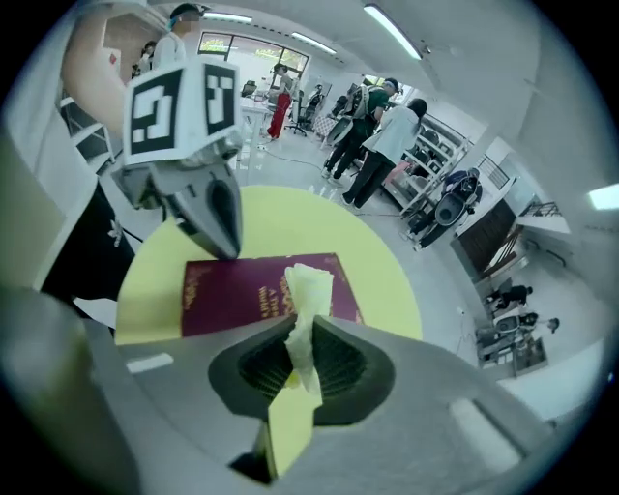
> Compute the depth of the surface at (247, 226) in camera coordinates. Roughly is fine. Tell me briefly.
From the viewpoint of this photo, the surface at (247, 226) is 27 centimeters away.
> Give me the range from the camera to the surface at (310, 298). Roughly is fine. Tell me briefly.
The distance between the lens and the surface at (310, 298) is 10 centimeters.
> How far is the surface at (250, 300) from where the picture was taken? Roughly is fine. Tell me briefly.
From where the picture was taken, the surface at (250, 300) is about 15 centimeters away.
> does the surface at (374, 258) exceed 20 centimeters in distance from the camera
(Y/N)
Y
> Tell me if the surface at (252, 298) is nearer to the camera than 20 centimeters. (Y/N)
Y
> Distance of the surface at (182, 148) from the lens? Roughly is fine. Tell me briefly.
The surface at (182, 148) has a depth from the camera of 7 centimeters.
